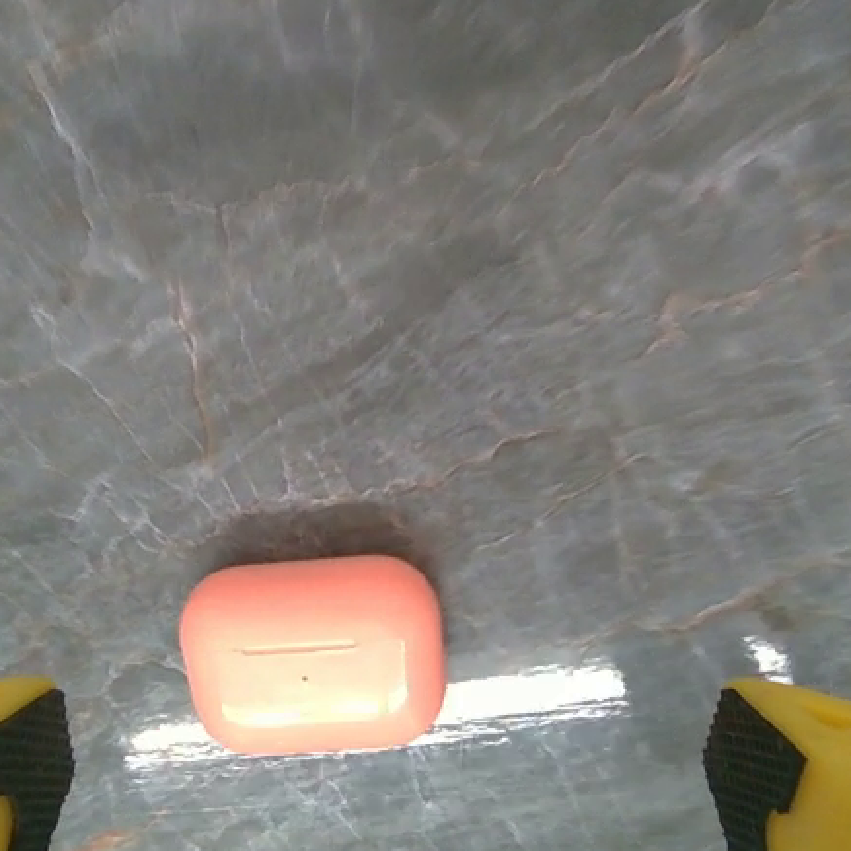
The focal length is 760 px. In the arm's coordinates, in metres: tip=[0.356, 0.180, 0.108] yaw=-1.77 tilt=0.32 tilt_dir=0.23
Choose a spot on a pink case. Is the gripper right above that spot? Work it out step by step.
Pink case: at (314, 651)
Spot straight below the gripper: (439, 516)
Error right in the picture ≈ -0.025 m
Error up in the picture ≈ -0.026 m
Picture right, in the arm's axes = (cos(yaw), sin(yaw)) = (cos(-1.77), sin(-1.77)) = (-0.198, -0.980)
Picture up, in the arm's axes = (-sin(yaw), cos(yaw)) = (0.980, -0.198)
Move = error right × picture right + error up × picture up = -0.025 × (-0.198, -0.980) + (-0.026) × (0.980, -0.198) = (-0.021, 0.030) m
Goal = tip + move = (0.356, 0.180) + (-0.021, 0.030) = (0.335, 0.210) m
Length of the move = √((-0.021)² + 0.030²) = 0.037 m
Lined up (within 0.02 m)? 0.037 ≥ 0.02, so no
